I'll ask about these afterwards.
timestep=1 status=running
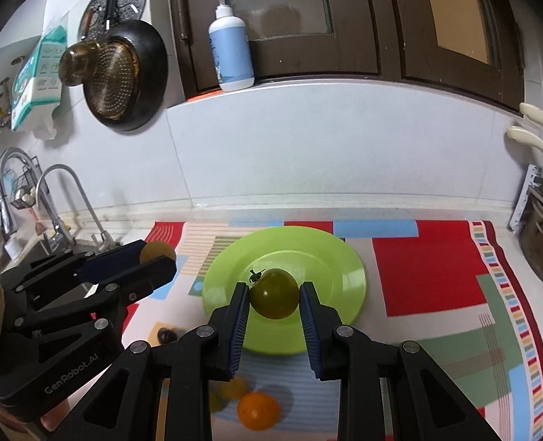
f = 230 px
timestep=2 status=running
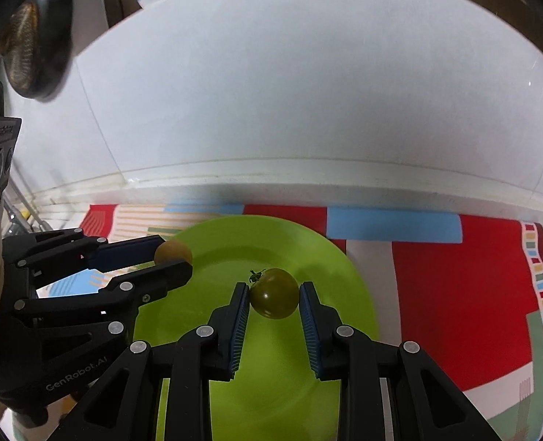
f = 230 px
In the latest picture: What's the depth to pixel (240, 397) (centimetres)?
12.0
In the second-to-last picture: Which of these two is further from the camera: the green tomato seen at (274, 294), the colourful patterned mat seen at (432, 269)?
colourful patterned mat
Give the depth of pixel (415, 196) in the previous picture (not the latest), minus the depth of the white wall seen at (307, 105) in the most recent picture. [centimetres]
17.2
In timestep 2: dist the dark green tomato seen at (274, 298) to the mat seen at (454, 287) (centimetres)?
17.2
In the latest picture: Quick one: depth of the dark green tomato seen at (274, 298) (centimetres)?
11.1
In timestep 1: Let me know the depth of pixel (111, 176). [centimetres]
43.7
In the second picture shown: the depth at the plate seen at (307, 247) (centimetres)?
18.8
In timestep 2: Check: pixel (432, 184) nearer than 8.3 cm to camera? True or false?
false
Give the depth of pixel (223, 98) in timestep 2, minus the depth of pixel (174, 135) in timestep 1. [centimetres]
-18.0
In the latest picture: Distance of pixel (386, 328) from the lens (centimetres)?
14.4
